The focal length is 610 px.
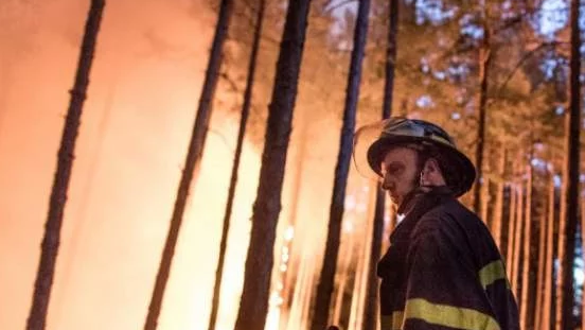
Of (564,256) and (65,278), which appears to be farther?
(65,278)

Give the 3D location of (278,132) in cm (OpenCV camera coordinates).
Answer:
(-14, -33, 610)

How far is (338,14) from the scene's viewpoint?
19.6 metres

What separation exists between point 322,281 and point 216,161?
13425 millimetres

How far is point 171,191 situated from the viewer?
72.3ft

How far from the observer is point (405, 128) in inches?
100

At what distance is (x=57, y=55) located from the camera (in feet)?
61.2

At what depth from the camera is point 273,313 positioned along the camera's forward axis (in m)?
25.9

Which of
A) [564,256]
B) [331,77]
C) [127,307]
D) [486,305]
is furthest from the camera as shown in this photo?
[127,307]

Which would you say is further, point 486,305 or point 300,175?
point 300,175

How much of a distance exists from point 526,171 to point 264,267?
58.4 feet

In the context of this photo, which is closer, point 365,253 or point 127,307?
point 365,253

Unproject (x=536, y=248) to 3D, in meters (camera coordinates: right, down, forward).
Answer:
(12.09, 4.14, 29.90)

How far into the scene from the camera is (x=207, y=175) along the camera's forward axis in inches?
893

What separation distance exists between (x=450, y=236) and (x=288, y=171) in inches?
815

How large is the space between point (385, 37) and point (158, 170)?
10.6 meters

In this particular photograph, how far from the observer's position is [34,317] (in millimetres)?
8502

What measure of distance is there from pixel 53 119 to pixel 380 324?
1884 centimetres

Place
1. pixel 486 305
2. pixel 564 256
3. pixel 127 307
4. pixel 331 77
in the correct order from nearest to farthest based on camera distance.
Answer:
pixel 486 305 < pixel 564 256 < pixel 331 77 < pixel 127 307

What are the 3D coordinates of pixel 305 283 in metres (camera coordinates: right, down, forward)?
(0.62, 5.49, 28.23)

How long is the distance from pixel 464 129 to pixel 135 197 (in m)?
12.0

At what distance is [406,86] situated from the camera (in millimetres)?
14754

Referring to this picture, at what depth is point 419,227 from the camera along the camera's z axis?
217 cm
